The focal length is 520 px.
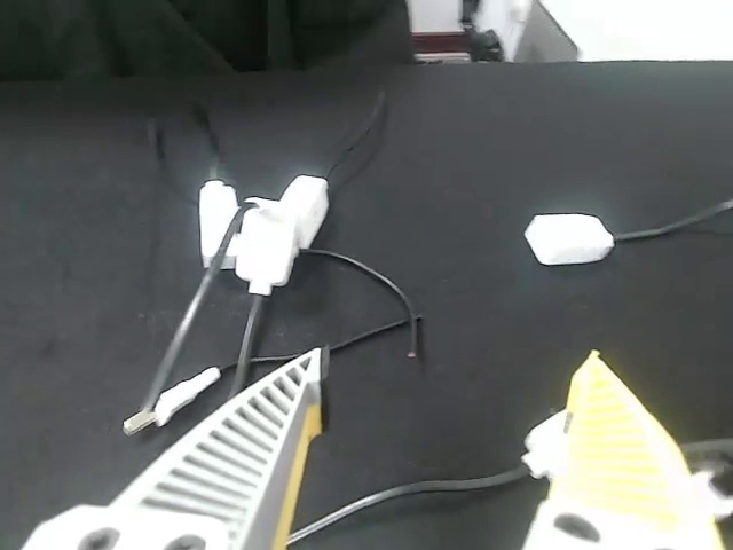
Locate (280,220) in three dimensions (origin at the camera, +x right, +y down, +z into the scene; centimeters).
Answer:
(-4.3, -2.8, 30.4)

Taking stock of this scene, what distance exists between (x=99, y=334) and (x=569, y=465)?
280 mm

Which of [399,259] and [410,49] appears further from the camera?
[410,49]

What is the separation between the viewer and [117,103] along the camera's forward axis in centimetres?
40.5

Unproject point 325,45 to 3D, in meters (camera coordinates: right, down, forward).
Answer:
(-0.026, -0.203, 0.474)

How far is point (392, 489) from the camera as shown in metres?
0.258

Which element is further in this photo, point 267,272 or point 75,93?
point 75,93

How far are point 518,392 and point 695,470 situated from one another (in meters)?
0.093

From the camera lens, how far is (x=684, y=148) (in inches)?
15.91

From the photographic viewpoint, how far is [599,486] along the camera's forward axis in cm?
7.9

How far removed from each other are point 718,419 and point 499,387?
12.0 centimetres

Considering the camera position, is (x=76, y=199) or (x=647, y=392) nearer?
(x=647, y=392)

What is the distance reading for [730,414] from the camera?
28.8 centimetres

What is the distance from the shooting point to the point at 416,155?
0.388 m

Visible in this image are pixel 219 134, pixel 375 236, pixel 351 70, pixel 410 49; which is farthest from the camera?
pixel 410 49

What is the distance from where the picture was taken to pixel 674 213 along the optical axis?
367 mm

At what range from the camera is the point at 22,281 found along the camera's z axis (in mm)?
315

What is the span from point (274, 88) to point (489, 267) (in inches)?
8.96

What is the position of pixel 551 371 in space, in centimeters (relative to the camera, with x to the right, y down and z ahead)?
(11.2, 5.8, 29.7)

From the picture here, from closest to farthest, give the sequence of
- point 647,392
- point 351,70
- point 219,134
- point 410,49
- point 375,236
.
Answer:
point 647,392 → point 375,236 → point 219,134 → point 351,70 → point 410,49

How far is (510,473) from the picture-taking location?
26.5cm

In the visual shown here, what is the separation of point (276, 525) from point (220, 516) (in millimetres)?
13

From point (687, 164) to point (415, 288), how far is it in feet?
0.799
